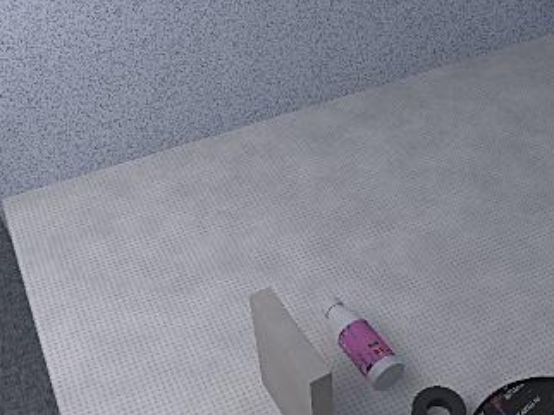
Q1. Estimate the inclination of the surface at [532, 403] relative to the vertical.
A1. 70 degrees

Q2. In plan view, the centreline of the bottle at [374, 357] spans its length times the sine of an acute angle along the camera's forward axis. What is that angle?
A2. 61 degrees

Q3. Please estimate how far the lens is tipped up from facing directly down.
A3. 47 degrees

